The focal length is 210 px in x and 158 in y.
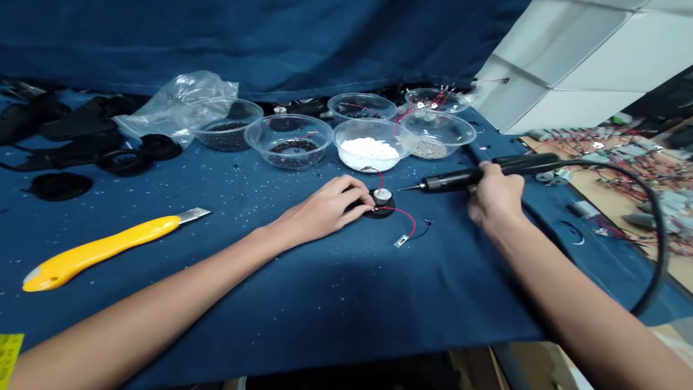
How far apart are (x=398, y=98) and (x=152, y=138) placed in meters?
0.557

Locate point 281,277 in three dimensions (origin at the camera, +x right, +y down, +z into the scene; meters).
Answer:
(-0.076, 0.129, 0.243)

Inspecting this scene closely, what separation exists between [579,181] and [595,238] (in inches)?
6.34

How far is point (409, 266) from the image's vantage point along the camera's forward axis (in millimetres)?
270

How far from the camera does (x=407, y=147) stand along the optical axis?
0.417 metres

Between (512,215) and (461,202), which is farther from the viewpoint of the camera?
(461,202)

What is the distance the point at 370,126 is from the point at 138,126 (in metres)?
0.452

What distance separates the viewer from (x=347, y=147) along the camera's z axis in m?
0.393

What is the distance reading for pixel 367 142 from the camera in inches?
16.00

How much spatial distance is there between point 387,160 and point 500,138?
12.79 inches

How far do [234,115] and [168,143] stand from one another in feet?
0.484

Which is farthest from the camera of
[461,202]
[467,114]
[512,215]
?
[467,114]

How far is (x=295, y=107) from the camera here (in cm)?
45.8

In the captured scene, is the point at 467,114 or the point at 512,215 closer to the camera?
the point at 512,215

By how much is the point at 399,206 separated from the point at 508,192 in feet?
0.459

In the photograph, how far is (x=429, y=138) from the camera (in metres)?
0.448

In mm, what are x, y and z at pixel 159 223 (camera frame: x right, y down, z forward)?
(-232, 47, 257)

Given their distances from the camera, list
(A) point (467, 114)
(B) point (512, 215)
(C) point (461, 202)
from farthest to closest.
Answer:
(A) point (467, 114)
(C) point (461, 202)
(B) point (512, 215)

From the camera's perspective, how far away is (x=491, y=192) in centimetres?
25.5

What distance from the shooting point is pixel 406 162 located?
400 mm

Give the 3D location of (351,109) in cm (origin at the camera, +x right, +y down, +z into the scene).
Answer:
(1.3, -27.8, 51.2)

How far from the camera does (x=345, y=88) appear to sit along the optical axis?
18.23 inches
